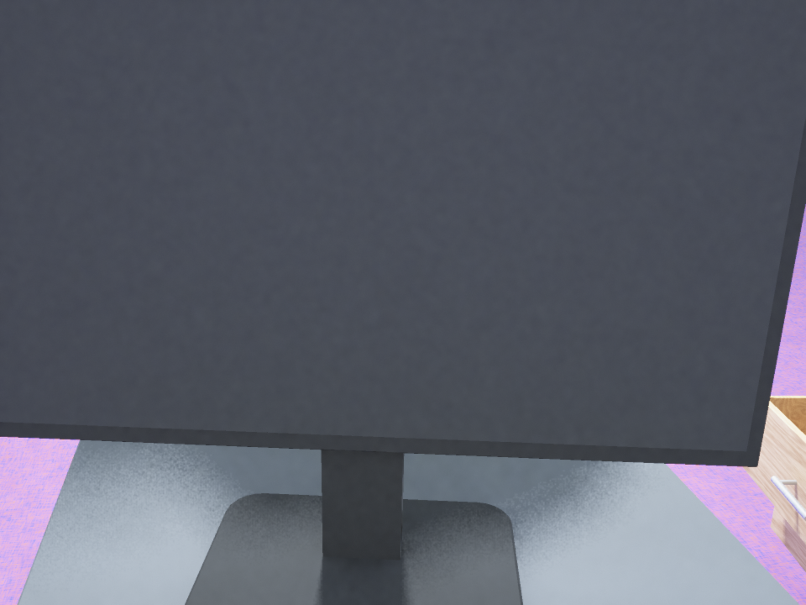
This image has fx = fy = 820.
Which object, point (391, 537) or point (586, 86), has more distance to the camera?
A. point (586, 86) B. point (391, 537)

B

What's the distance to point (7, 172) from the camera position?
A. 48.7 cm B. 74.1 cm

A

What's the spatial distance between point (7, 172) and point (447, 575)?
A. 38.2 cm B. 20.9 cm

A

